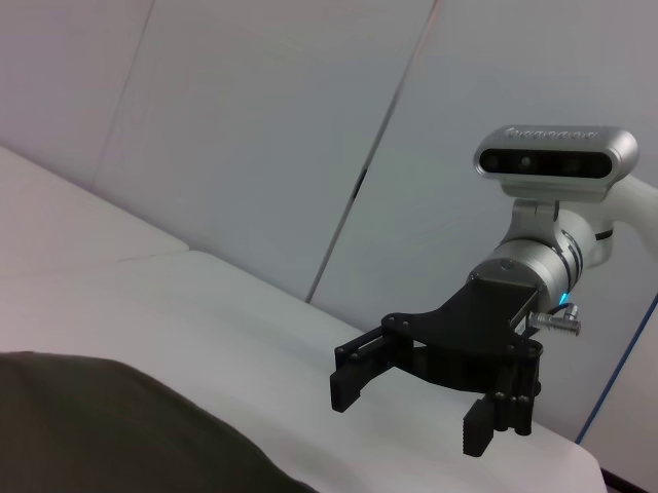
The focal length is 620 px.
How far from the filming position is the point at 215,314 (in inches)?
27.17

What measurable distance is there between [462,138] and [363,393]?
0.353m

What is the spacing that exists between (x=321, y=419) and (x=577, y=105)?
487 millimetres

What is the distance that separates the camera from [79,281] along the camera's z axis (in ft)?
2.057

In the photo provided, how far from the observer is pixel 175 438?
42.5cm

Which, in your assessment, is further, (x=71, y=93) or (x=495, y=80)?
(x=71, y=93)

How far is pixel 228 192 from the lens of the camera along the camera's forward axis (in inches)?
35.51

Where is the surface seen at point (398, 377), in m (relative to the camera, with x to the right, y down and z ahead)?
(0.090, 0.150, 0.737)

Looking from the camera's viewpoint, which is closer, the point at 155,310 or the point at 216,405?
the point at 216,405

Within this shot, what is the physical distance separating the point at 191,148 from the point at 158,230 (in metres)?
0.129

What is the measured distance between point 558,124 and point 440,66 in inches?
6.37

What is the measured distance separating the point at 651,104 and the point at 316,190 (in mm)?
420

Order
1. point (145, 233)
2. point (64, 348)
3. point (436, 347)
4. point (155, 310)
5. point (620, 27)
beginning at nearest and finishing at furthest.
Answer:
1. point (436, 347)
2. point (64, 348)
3. point (155, 310)
4. point (620, 27)
5. point (145, 233)

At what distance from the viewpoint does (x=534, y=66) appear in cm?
76.4

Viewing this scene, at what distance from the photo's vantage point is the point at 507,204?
78.6 cm

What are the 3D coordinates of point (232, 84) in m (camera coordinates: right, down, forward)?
(-0.125, -0.233, 0.882)

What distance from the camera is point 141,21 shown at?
0.912m

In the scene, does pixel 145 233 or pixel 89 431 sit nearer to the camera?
pixel 89 431

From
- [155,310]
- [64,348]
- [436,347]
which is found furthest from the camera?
[155,310]

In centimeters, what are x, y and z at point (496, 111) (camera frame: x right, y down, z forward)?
(21.5, -17.3, 78.0)

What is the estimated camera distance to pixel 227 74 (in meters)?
0.882

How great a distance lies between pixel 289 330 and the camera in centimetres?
74.1

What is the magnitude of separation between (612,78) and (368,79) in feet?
0.957
